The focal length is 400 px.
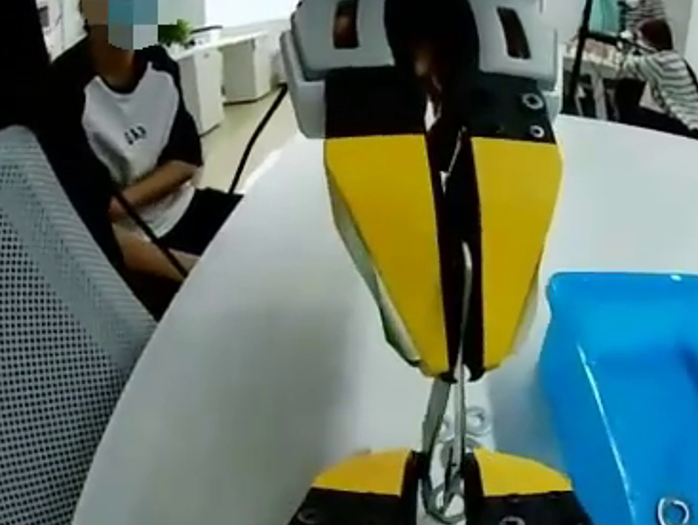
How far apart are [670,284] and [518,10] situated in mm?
156

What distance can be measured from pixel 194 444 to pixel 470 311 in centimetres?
15.7

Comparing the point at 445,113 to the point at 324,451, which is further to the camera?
the point at 324,451

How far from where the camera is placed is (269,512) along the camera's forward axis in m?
0.140

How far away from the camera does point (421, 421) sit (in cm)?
17.1

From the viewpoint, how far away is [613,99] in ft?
5.760

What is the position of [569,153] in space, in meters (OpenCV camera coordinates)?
(0.272, -0.143, 0.439)

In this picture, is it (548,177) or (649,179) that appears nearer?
(548,177)

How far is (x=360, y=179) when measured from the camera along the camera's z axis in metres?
0.077

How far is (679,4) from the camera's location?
2.405 metres

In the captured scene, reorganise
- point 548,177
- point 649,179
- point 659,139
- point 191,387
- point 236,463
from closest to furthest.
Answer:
point 548,177, point 236,463, point 191,387, point 649,179, point 659,139

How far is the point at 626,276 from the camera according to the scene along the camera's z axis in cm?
15.9

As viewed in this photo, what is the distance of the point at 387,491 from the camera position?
0.259 feet

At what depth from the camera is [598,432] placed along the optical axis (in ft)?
0.356

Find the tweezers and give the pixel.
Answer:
(442,444)

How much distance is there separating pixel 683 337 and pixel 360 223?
0.701 ft

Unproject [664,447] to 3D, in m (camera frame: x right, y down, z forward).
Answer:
(0.142, 0.089, 0.129)

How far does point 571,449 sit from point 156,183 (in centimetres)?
81.9
